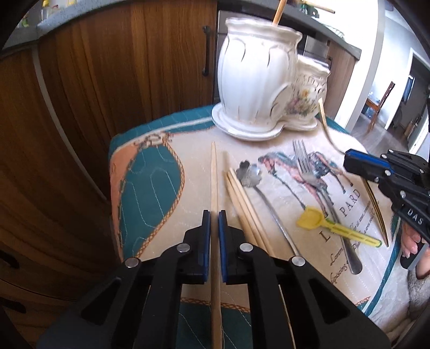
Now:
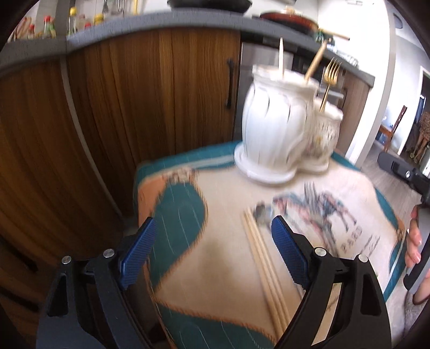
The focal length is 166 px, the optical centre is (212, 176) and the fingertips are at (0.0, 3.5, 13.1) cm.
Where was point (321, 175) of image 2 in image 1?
[309, 134]
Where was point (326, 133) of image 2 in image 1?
[313, 86]
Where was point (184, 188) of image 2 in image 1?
[157, 152]
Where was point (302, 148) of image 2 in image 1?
[287, 102]
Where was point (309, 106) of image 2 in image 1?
[291, 53]
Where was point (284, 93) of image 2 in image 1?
[262, 41]
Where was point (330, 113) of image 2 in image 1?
[315, 67]
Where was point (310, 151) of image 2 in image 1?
[296, 106]
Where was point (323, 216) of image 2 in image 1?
[316, 176]
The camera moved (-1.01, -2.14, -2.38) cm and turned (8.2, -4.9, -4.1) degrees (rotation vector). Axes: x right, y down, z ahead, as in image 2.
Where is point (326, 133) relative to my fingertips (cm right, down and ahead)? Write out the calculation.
In image 1: (313, 86)
Lens distortion: too large to triangulate
Estimated depth: about 18.8 cm
Right of the camera: about 16.1 cm
Down from the camera: about -6.1 cm
From the fingertips = (right, down, depth) - fingertips = (16.1, -6.1, 18.8) - (0.0, 3.5, 13.1) = (16.1, -9.6, 5.7) cm
Is that point where the fingertips would close? no
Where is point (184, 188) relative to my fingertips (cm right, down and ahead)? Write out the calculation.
In image 1: (157, 152)
Lens distortion: too large to triangulate
Estimated depth: about 21.6 cm
Right of the camera: about -3.8 cm
Down from the camera: about 1.7 cm
From the fingertips = (right, down, depth) - fingertips = (-3.8, 1.7, 21.6) - (0.0, 3.5, 13.1) = (-3.8, -1.8, 8.5) cm
Is that point where the fingertips would close? no
